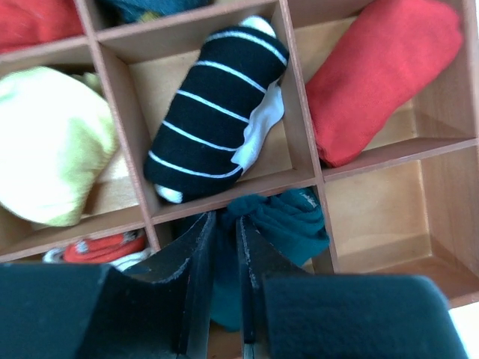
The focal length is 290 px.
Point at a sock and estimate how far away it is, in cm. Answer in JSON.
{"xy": [400, 44], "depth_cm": 13.3}
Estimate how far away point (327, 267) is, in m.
0.16
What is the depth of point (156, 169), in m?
0.14
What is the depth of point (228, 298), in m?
0.15
